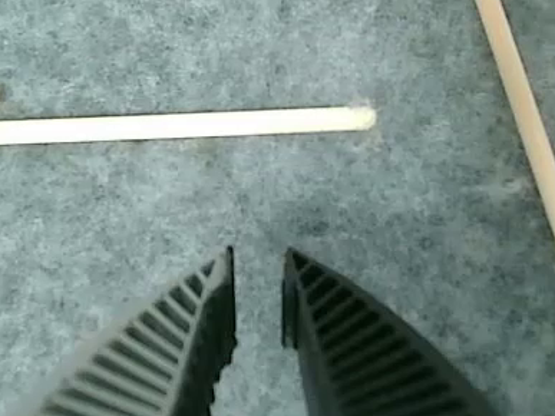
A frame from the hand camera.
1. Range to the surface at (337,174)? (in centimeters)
about 18.0 centimeters
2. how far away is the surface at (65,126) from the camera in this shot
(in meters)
about 0.181 meters
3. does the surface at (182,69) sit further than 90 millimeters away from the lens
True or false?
true
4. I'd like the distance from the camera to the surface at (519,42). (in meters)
about 0.180 meters
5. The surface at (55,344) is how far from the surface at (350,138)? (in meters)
about 0.098 meters
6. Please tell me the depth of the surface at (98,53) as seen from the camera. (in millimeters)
about 183 millimeters
